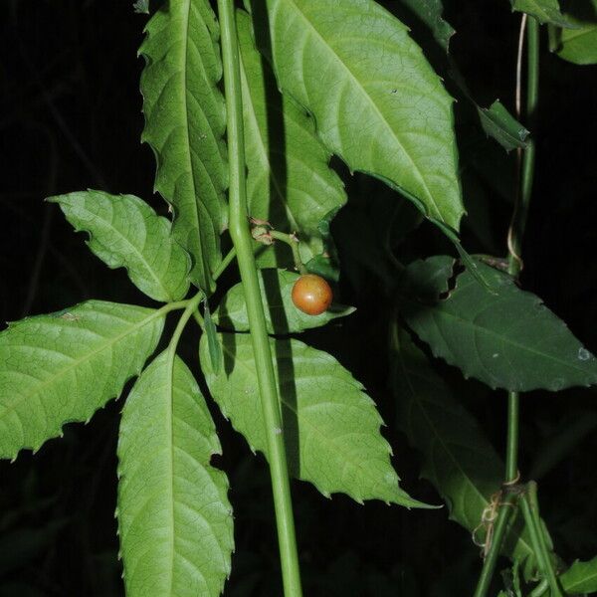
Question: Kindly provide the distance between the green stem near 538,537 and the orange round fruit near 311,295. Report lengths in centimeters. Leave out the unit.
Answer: 11.8

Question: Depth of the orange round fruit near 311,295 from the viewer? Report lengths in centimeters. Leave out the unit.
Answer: 27.9

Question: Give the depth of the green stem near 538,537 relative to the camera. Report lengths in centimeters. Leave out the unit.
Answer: 36.0

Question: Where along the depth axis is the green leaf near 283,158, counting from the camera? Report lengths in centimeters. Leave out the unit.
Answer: 30.7

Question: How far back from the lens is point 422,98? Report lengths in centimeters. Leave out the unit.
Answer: 26.2

